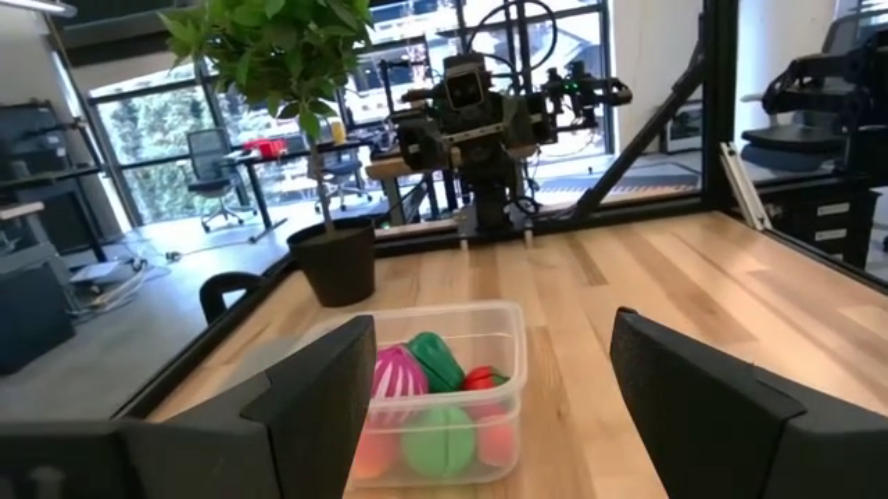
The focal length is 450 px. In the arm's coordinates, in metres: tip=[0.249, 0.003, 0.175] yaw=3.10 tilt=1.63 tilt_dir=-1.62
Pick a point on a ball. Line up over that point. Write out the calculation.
Ball: at (439, 435)
Spot straight below the gripper: below the picture
Gap right in the picture ≈ -0.036 m
Gap up in the picture ≈ 0.132 m
Picture right, in the arm's axes = (cos(yaw), sin(yaw)) = (cos(3.10), sin(3.10)) = (-0.999, 0.042)
Picture up, in the arm's axes = (-sin(yaw), cos(yaw)) = (-0.042, -0.999)
Move = gap right × picture right + gap up × picture up = -0.036 × (-0.999, 0.042) + 0.132 × (-0.042, -0.999) = (0.030, -0.133) m
Goal = tip + move = (0.249, 0.003) + (0.030, -0.133) = (0.279, -0.130) m
Distance to move = √(0.030² + (-0.133)²) = 0.136 m
Already lined up (within 0.02 m)? 0.136 ≥ 0.02, so no
